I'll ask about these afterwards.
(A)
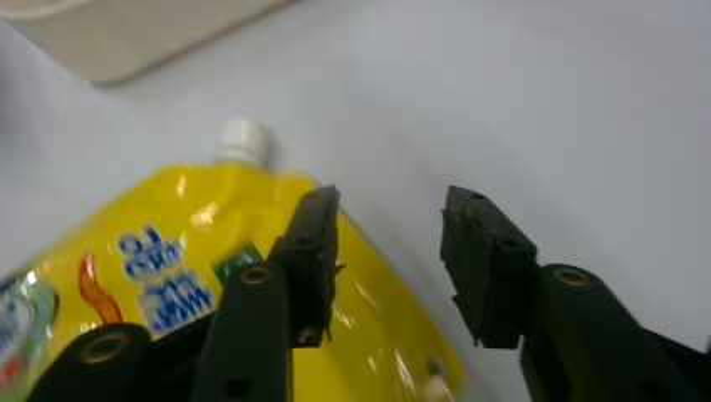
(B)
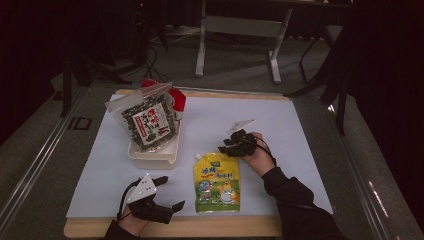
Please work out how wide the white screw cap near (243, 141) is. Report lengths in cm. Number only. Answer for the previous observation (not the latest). 2.4
